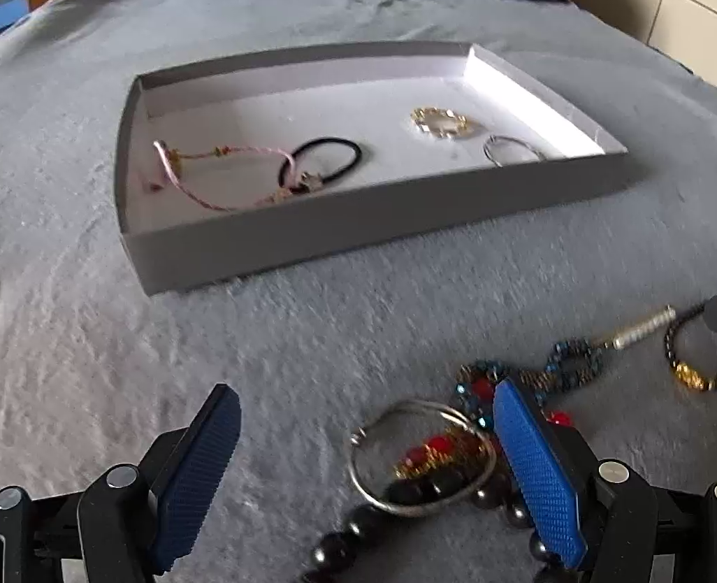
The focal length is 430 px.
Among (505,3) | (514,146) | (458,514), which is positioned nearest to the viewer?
(458,514)

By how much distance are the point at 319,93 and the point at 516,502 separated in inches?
11.95

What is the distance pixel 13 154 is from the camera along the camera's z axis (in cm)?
24.0

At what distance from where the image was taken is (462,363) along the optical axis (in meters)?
0.166

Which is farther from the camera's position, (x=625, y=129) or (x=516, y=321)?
(x=625, y=129)

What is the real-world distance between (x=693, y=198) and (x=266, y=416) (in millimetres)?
366

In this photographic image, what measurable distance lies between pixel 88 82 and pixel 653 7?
1.737 metres

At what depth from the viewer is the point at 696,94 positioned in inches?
19.95

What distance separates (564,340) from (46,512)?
0.635ft

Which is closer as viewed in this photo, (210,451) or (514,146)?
(210,451)

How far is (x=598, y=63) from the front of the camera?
511mm

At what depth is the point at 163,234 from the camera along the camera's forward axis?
149mm

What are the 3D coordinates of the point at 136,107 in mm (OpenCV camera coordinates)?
(-149, -122, 242)

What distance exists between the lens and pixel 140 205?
0.202 meters

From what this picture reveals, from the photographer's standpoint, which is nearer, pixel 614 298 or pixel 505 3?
pixel 614 298

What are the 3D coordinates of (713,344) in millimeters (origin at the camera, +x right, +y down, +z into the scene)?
(196, 31, 177)

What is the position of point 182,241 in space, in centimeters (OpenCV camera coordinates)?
(-6.8, -1.9, 15.6)

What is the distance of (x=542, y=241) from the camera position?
21.8cm

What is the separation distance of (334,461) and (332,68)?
293 mm

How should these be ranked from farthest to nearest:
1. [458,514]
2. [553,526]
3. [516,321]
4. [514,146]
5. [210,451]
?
1. [514,146]
2. [516,321]
3. [458,514]
4. [210,451]
5. [553,526]

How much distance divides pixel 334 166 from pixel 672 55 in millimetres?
1578

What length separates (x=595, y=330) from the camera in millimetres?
180

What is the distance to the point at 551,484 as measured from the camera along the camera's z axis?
75 mm
